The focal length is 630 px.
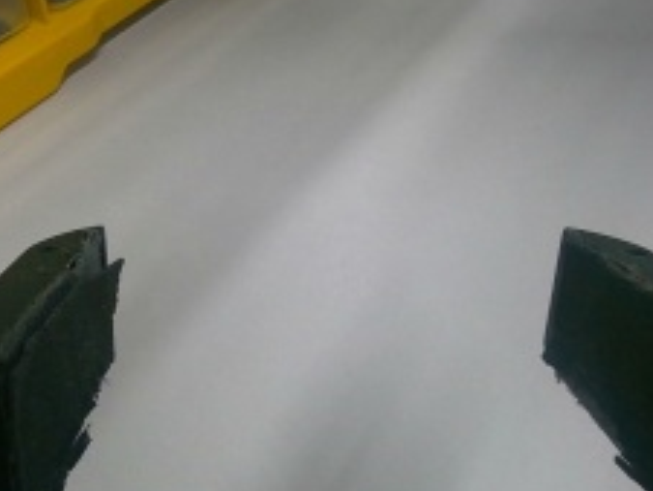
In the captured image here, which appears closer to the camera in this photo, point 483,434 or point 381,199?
point 483,434

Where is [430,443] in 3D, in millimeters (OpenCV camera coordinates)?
(30, 57, 188)

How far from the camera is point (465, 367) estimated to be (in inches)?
8.05

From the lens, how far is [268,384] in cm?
19.3

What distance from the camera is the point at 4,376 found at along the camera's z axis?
0.209ft

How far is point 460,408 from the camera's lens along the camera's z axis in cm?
19.6

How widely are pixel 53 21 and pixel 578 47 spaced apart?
0.25m

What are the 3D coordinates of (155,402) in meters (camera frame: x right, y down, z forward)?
(-0.051, 0.047, 0.186)

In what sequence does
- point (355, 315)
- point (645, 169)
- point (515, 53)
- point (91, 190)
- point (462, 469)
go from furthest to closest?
point (515, 53), point (645, 169), point (91, 190), point (355, 315), point (462, 469)

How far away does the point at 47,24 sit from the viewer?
0.25 metres

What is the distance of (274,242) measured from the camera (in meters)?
0.23

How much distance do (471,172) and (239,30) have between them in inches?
5.26

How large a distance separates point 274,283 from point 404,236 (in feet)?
0.17

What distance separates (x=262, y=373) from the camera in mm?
195

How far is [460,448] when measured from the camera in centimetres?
18.8

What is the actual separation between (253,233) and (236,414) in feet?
0.22

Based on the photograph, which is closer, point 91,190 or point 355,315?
point 355,315

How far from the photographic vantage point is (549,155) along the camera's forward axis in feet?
0.88

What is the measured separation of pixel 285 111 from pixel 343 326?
10.6 cm

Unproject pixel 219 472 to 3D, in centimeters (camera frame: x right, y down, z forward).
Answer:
(-3.0, 6.3, 17.6)

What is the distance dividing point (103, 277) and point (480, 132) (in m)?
0.21

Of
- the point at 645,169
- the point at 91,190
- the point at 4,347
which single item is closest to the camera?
the point at 4,347
